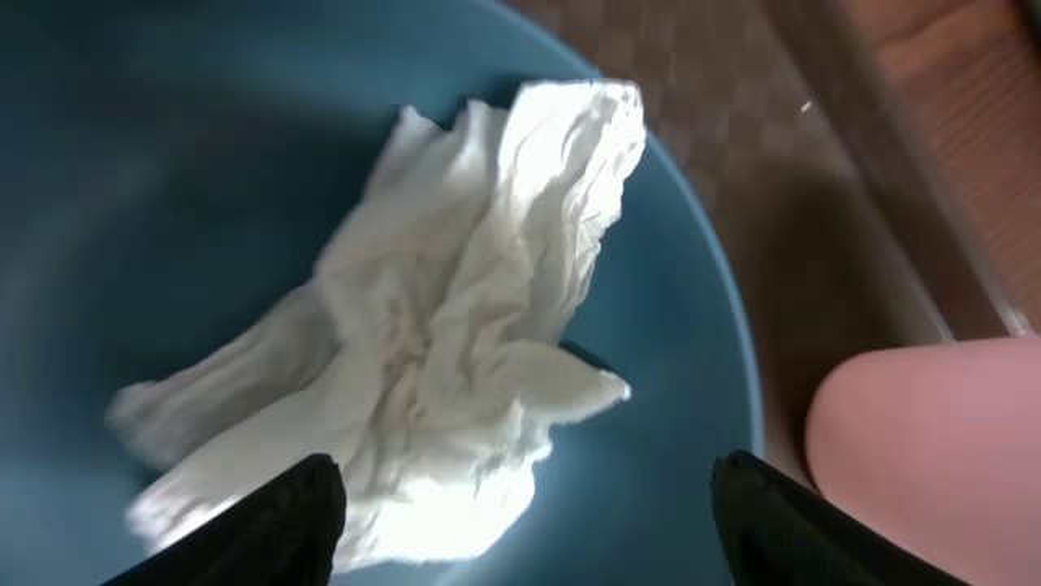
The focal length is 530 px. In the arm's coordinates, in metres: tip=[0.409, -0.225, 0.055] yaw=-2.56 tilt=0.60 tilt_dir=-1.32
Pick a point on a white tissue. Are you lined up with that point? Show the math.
White tissue: pixel (399, 371)
Spot straight below the gripper: (491, 450)
Offset right in the image ≈ -0.022 m
Offset up in the image ≈ 0.018 m
Image right, in the arm's axes = (cos(yaw), sin(yaw)) = (cos(-2.56), sin(-2.56)) = (-0.836, -0.549)
Image up, in the arm's axes = (-sin(yaw), cos(yaw)) = (0.549, -0.836)
Move = offset right × image right + offset up × image up = -0.022 × (-0.836, -0.549) + 0.018 × (0.549, -0.836) = (0.028, -0.003) m
Goal = tip + move = (0.409, -0.225) + (0.028, -0.003) = (0.437, -0.228) m
Distance to move = √(0.028² + (-0.003)²) = 0.028 m
Lined up (within 0.02 m)? 0.028 ≥ 0.02, so no
